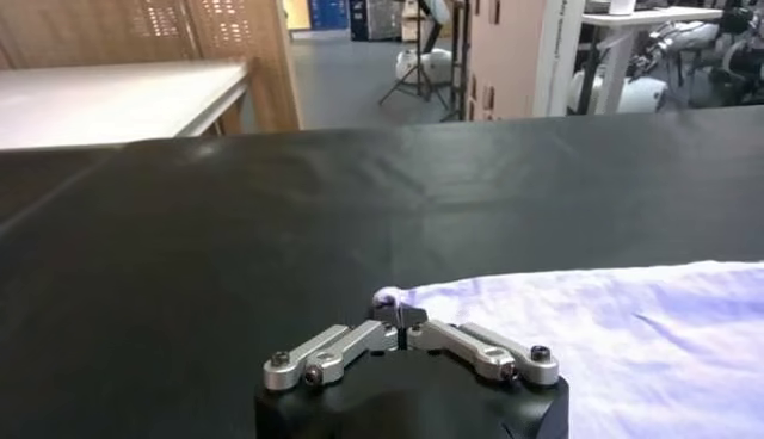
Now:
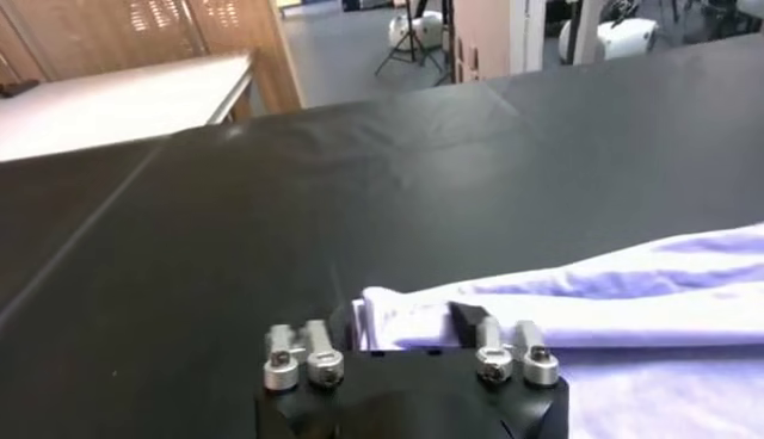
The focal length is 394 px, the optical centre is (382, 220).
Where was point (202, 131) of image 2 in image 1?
[164, 145]
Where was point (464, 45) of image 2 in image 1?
[479, 84]
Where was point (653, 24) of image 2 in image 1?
[663, 85]
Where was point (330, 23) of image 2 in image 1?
[337, 50]
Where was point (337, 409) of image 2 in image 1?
on the gripper
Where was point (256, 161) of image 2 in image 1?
[226, 196]
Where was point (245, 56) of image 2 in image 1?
[241, 65]
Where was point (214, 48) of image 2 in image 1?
[208, 53]
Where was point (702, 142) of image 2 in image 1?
out of view
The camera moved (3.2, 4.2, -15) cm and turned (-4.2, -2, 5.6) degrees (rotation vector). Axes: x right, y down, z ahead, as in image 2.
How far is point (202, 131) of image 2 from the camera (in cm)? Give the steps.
Same point in image 1: (164, 145)
Lens distortion: small
Without the rotation = (164, 145) rotated by (4.2, 2, -5.6) degrees = (171, 137)
Disparity in x = 171 - 202 = -31 px
Pixels from centre = 171 - 382 = -211 px
Depth = (focal length * move right - pixels from centre * move ahead) / disparity = (394 * 3.2 - (-211) * (-15)) / (-31) = (1260.8 - 3165) / (-31) = -1904.2 / (-31) = 61.4 cm
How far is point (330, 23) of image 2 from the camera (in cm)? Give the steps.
Same point in image 1: (337, 50)
Lens distortion: small
Without the rotation = (337, 50) rotated by (4.2, 2, -5.6) degrees = (331, 20)
Disparity in y = 20 - 23 = -3 px, too small to triangulate
Depth by eye ~ 525.8 cm
